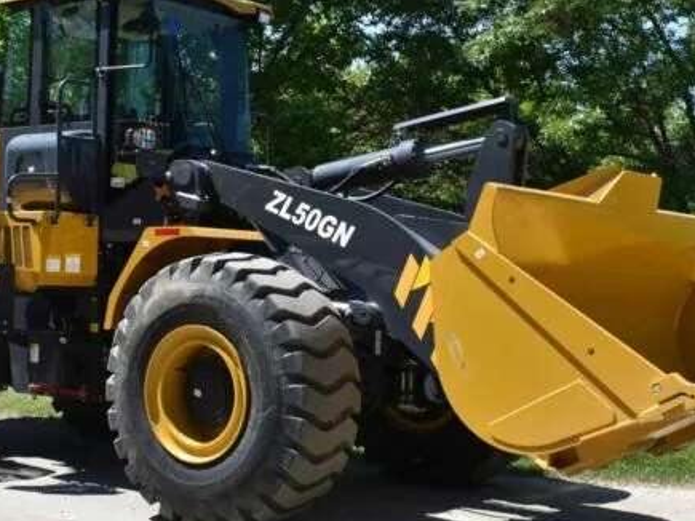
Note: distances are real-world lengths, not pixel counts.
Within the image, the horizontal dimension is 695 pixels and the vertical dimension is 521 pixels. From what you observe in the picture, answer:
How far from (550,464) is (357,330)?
1.66 meters

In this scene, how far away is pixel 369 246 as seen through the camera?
7.15 meters

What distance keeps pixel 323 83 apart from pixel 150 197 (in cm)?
1136

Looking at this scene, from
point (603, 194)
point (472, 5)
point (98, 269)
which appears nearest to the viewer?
point (603, 194)

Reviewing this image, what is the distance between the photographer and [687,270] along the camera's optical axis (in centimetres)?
787

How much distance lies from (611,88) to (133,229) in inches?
450

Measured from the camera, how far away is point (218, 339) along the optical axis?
7094 mm

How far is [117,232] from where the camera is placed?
8.54 m

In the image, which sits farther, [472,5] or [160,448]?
[472,5]

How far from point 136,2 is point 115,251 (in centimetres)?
167

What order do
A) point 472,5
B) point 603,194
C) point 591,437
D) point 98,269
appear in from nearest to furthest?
1. point 591,437
2. point 603,194
3. point 98,269
4. point 472,5

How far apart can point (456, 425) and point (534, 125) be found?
1089cm

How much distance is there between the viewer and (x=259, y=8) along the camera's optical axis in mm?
9236

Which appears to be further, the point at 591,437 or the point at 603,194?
the point at 603,194

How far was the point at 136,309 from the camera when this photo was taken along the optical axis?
292 inches

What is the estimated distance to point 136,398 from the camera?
24.2 feet

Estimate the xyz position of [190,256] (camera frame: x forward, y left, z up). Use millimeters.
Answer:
(7966, 972, 25)

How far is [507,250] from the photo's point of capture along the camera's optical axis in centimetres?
660

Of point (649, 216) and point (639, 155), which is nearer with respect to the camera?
point (649, 216)

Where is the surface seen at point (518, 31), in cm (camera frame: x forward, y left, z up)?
(1813, -238, 320)

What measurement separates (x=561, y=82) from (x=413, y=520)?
40.4 ft

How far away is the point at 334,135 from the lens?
62.6 ft

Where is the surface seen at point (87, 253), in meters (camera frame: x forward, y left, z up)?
(8.55, 1.74, 0.05)
